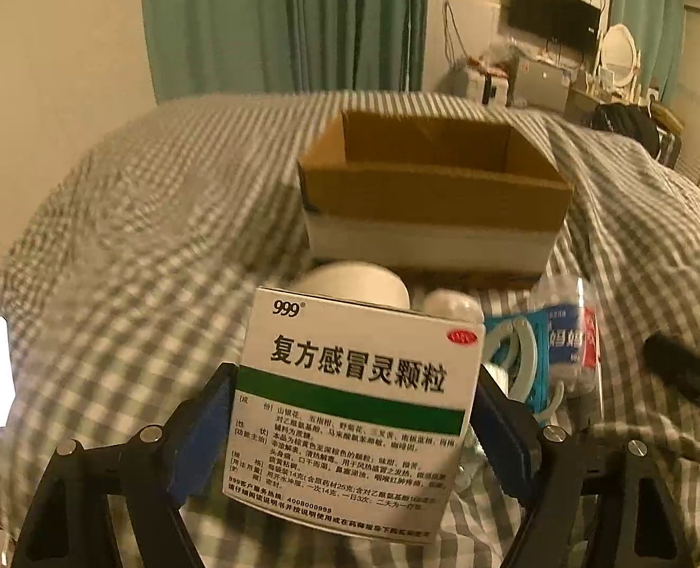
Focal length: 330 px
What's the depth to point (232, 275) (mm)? 255 mm
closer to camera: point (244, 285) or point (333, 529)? point (333, 529)
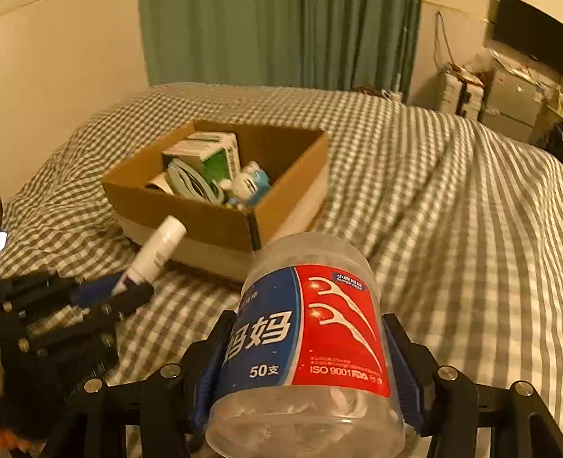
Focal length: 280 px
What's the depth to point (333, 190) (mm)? 394 mm
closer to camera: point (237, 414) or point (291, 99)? point (237, 414)
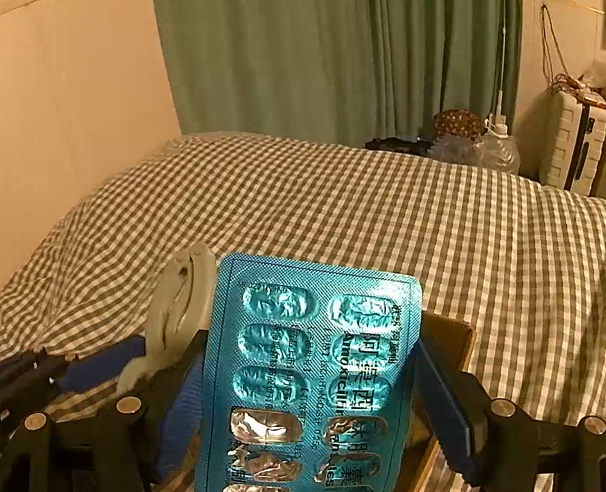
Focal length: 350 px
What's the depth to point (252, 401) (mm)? 97 mm
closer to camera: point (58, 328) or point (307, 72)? point (58, 328)
